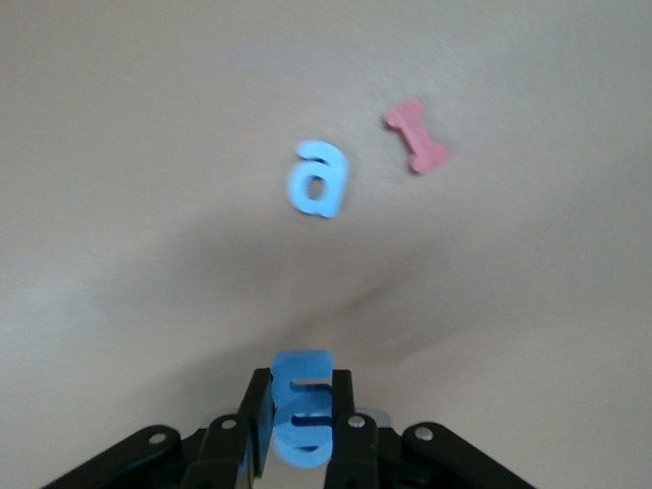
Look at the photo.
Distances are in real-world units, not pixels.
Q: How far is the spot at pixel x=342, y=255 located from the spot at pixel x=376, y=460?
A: 102 mm
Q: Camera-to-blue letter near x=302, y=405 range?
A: 142 mm
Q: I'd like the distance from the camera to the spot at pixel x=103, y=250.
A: 185 mm
